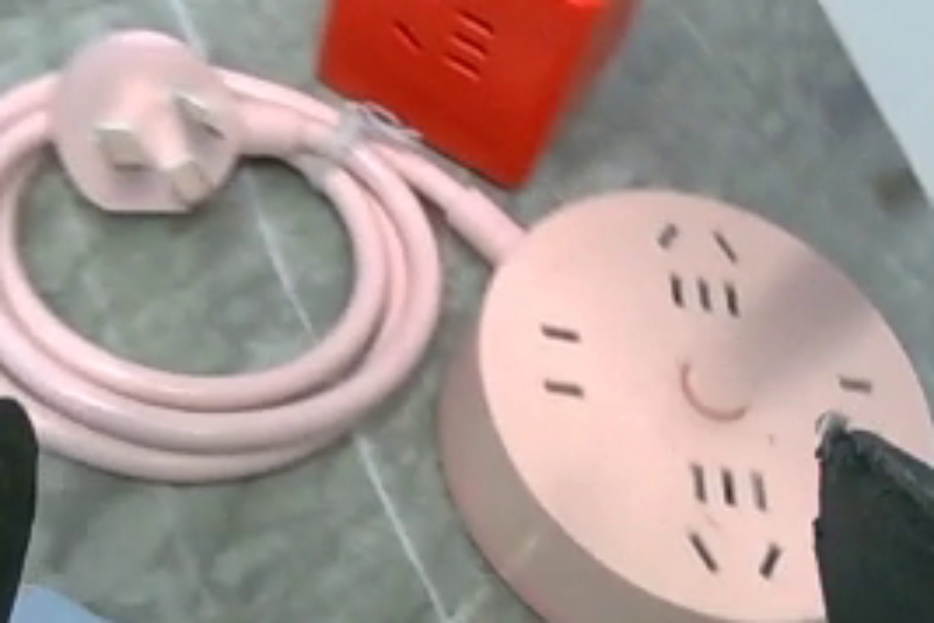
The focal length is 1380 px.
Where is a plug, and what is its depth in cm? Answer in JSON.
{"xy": [148, 138], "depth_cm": 27.3}
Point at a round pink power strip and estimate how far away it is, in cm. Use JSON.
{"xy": [645, 383], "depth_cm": 26.9}
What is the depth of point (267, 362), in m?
0.281
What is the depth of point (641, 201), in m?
0.299
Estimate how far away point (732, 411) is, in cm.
27.0
